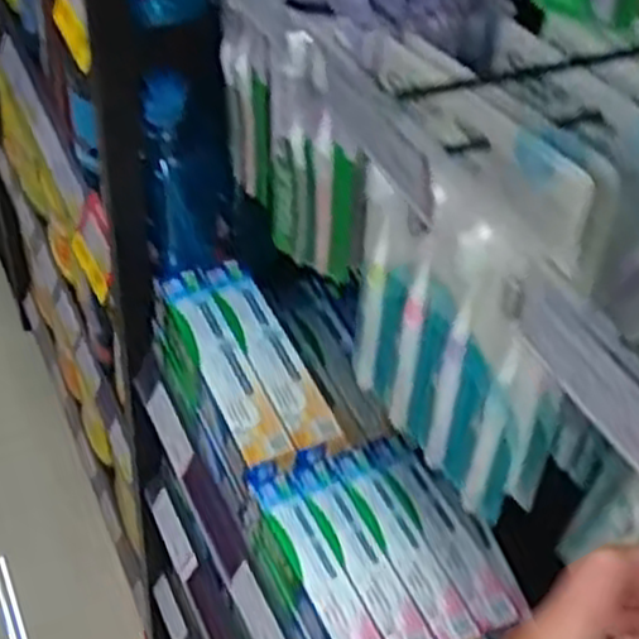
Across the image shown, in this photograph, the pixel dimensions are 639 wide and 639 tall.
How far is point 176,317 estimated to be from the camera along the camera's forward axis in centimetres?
89.6

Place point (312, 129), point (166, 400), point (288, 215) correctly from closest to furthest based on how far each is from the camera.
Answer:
point (312, 129) → point (288, 215) → point (166, 400)

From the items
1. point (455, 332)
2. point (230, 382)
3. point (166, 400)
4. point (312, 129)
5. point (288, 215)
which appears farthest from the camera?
point (166, 400)

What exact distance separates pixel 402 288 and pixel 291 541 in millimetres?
243

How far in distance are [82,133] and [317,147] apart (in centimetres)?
46.0

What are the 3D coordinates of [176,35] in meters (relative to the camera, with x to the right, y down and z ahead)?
(-0.117, -0.229, 0.794)

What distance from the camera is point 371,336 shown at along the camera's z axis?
2.176ft

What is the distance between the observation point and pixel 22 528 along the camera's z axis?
178.7 centimetres

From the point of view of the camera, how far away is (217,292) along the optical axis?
89.6cm

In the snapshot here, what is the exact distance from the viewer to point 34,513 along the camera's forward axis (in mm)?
1777

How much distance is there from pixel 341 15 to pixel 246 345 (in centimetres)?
34.9

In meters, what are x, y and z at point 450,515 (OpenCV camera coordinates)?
(0.103, 0.157, 0.784)

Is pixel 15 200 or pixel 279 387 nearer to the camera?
pixel 279 387

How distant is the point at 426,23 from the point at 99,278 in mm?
534

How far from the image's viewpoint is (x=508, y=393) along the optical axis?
0.560 metres

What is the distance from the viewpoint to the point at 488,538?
2.617 ft

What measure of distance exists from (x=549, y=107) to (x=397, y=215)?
0.327 ft

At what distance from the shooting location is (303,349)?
0.909 metres

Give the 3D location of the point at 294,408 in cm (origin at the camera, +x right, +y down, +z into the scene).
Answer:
(-2.1, 7.4, 80.8)

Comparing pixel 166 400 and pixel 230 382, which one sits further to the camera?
pixel 166 400

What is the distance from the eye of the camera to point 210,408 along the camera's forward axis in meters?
0.810

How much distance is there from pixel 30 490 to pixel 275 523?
3.690 feet

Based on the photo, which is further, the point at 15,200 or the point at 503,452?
the point at 15,200
